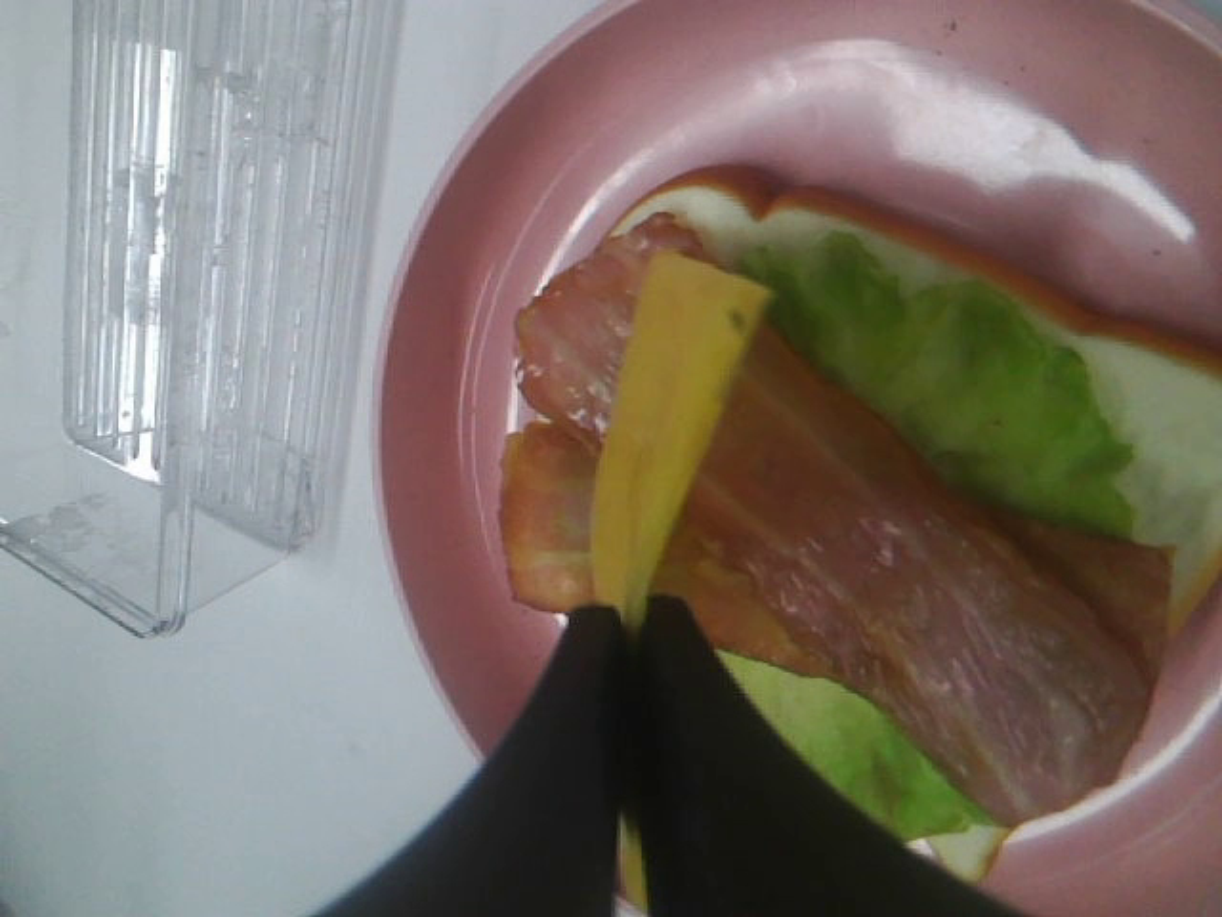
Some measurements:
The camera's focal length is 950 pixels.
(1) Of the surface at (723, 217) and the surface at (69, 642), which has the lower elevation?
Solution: surface at (69, 642)
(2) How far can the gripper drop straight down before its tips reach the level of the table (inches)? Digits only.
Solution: 3.9
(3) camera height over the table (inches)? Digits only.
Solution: 7.8
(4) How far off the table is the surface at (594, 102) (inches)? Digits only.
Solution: 0.7
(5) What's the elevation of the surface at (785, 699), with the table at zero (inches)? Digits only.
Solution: 1.0
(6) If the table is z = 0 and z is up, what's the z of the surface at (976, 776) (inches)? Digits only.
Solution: 1.3
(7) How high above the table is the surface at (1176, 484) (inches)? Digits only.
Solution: 0.9
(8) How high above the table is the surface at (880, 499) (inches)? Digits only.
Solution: 1.2
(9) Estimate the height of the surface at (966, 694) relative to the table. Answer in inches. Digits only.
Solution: 1.3
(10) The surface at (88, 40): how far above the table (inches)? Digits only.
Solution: 0.0
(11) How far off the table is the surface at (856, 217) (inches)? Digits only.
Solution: 0.7
